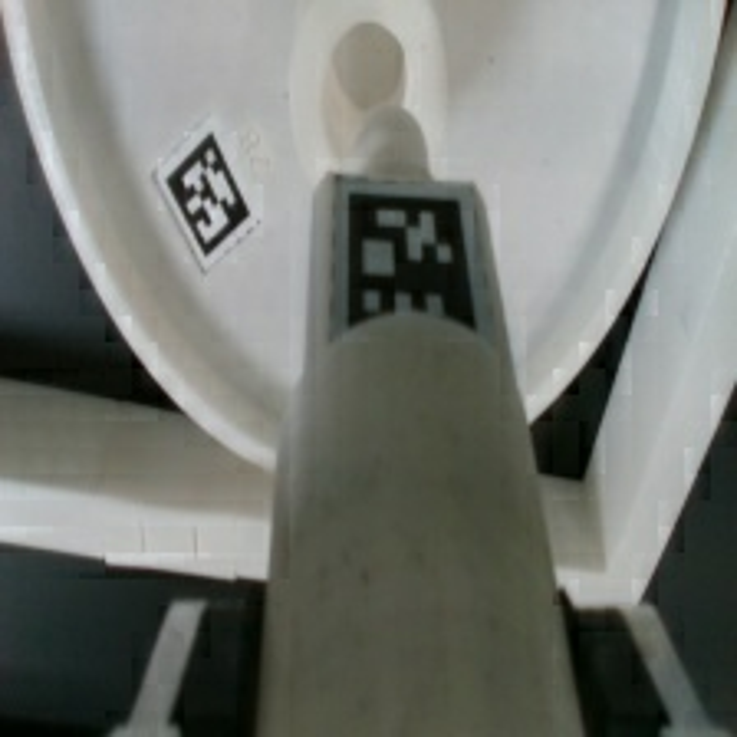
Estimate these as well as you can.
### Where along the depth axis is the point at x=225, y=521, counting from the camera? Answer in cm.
It's 19.8 centimetres away.

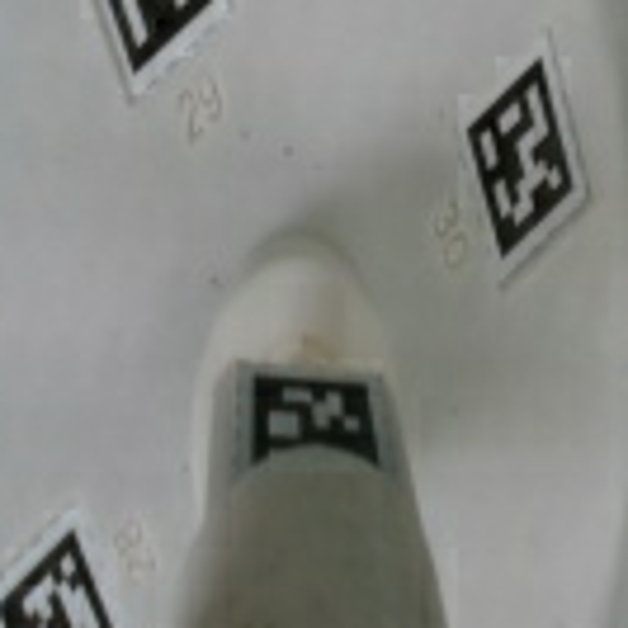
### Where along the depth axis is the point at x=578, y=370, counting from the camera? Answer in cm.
It's 18.2 centimetres away.

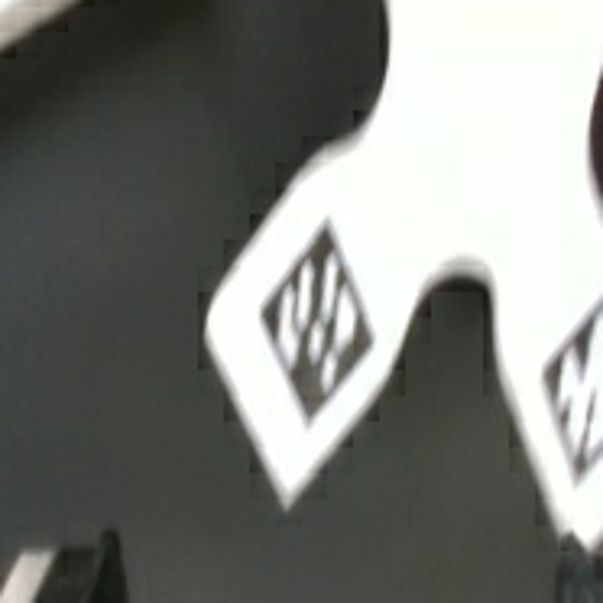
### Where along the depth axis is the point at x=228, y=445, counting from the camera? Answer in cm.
It's 16.2 centimetres away.

